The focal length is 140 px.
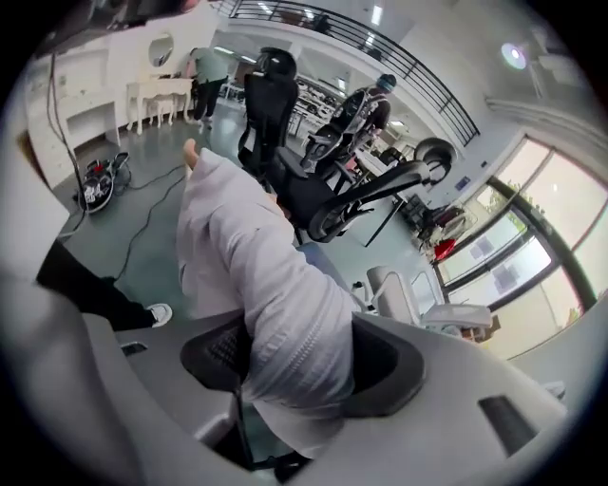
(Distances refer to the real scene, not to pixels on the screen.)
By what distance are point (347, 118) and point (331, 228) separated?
1258 millimetres

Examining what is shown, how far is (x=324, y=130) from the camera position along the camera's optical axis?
134.1cm

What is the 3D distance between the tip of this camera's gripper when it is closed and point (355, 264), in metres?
1.597

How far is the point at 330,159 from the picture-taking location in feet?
5.067

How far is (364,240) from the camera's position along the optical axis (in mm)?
1928

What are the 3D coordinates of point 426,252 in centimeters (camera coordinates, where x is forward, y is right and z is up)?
(298.4, 310.2, -27.6)

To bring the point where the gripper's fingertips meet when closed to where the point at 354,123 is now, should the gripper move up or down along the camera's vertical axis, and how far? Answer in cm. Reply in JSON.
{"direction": "up", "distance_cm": 126.3}

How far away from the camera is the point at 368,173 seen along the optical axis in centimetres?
132.9

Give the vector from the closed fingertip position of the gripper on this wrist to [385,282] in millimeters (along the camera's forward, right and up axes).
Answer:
(595, 449, -172)

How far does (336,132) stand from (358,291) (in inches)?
65.81

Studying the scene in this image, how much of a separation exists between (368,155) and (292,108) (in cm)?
152.6

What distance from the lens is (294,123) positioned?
3467 mm

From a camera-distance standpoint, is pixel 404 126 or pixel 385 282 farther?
pixel 404 126

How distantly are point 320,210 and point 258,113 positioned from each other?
0.801 metres

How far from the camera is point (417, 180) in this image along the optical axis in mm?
507

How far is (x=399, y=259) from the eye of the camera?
2.178m

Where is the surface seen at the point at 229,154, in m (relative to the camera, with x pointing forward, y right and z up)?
(1.681, -1.038, 1.214)

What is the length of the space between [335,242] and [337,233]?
75.6 cm

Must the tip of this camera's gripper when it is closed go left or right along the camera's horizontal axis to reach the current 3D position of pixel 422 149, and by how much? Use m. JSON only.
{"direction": "right", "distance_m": 0.436}

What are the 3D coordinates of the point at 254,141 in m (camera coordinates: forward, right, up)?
(0.874, -0.357, 0.713)

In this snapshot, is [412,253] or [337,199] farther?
[412,253]

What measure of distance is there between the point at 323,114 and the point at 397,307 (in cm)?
467.3

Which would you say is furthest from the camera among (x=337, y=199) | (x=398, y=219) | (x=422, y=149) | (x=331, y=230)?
(x=398, y=219)

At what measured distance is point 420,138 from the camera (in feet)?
13.708

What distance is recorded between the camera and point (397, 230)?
2.886 m

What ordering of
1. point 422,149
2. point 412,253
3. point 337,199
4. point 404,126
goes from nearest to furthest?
point 422,149 → point 337,199 → point 412,253 → point 404,126

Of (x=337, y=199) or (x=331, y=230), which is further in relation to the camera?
(x=331, y=230)
